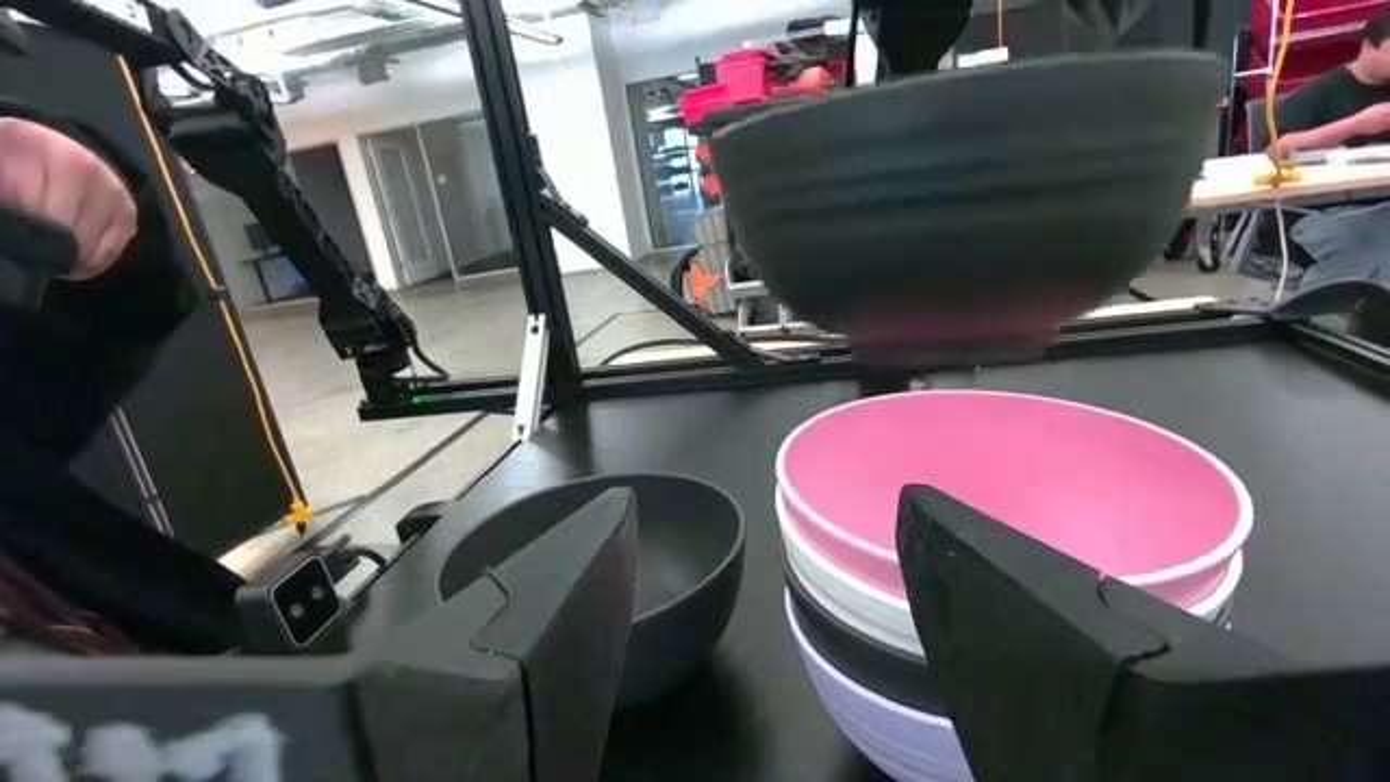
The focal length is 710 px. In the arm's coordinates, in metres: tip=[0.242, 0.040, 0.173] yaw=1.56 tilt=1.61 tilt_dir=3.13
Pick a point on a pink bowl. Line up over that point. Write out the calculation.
Pink bowl: pixel (1073, 470)
Where the gripper would land: below the image
Gap right in the image ≈ 0.127 m
Gap up in the image ≈ 0.161 m
Image right, in the arm's axes = (cos(yaw), sin(yaw)) = (cos(1.56), sin(1.56)) = (0.011, 1.000)
Image up, in the arm's axes = (-sin(yaw), cos(yaw)) = (-1.000, 0.011)
Move = gap right × image right + gap up × image up = 0.127 × (0.011, 1.000) + 0.161 × (-1.000, 0.011) = (-0.160, 0.129) m
Goal = tip + move = (0.242, 0.040) + (-0.160, 0.129) = (0.082, 0.169) m
Length of the move = √((-0.160)² + 0.129²) = 0.206 m
Lined up before moving (within 0.02 m)? 0.206 ≥ 0.02, so no
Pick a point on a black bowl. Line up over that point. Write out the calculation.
Black bowl: pixel (687, 511)
Where the gripper would land: below the image
Gap right in the image ≈ -0.039 m
Gap up in the image ≈ 0.255 m
Image right, in the arm's axes = (cos(yaw), sin(yaw)) = (cos(1.56), sin(1.56)) = (0.011, 1.000)
Image up, in the arm's axes = (-sin(yaw), cos(yaw)) = (-1.000, 0.011)
Move = gap right × image right + gap up × image up = -0.039 × (0.011, 1.000) + 0.255 × (-1.000, 0.011) = (-0.255, -0.036) m
Goal = tip + move = (0.242, 0.040) + (-0.255, -0.036) = (-0.013, 0.004) m
Length of the move = √((-0.255)² + (-0.036)²) = 0.258 m
Lined up before moving (within 0.02 m)? 0.258 ≥ 0.02, so no
